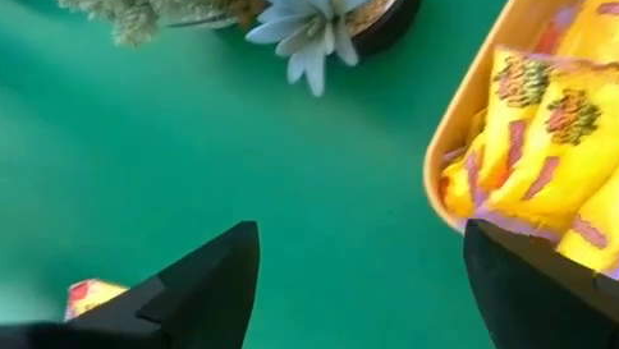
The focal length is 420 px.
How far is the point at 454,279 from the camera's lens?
0.237 m

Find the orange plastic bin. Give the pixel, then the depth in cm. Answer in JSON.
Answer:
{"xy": [459, 133], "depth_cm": 19.4}

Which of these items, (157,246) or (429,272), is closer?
(429,272)

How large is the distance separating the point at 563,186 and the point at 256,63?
221 mm

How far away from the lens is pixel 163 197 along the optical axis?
1.115 feet

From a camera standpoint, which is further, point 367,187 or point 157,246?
point 157,246

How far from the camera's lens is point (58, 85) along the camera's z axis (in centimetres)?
41.3

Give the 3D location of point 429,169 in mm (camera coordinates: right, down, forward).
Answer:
(55, -2, 188)

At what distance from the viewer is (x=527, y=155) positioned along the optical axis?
0.172 meters

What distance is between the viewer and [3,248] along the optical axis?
428 millimetres

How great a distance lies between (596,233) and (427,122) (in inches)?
4.61

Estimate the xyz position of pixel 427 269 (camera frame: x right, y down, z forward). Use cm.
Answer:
(7.0, 5.6, 24.4)

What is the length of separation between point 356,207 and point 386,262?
0.039 m

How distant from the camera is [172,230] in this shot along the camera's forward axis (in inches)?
13.10

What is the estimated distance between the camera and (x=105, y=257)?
0.362 m

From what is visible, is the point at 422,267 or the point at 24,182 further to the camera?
the point at 24,182

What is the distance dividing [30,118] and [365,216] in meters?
0.369

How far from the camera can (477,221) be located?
9.9 centimetres
